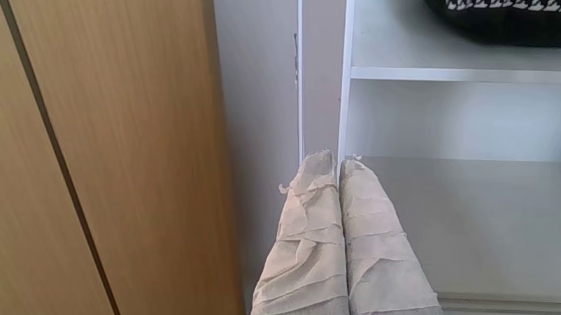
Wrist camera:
### Tell me which of the spot at pixel (209, 12) and the spot at pixel (38, 191) is more distant from the lens.
a) the spot at pixel (38, 191)
b) the spot at pixel (209, 12)
a

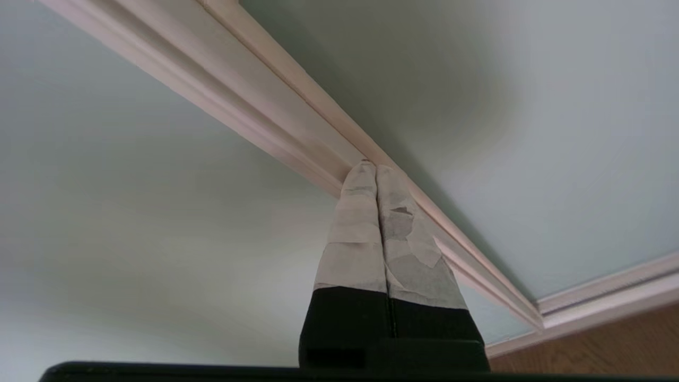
### Tell me which of the spot at pixel (604, 269) and the spot at pixel (366, 154) is more distant from the lens.
a) the spot at pixel (366, 154)
b) the spot at pixel (604, 269)
b

